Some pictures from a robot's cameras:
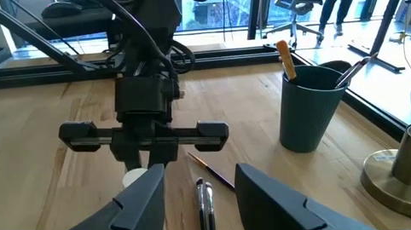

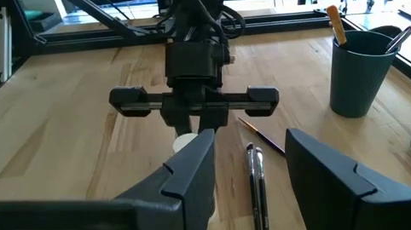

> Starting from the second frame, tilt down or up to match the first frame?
Up.
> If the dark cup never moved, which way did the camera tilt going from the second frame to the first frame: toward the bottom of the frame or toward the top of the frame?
Toward the top of the frame.
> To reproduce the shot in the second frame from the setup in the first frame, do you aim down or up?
Down.
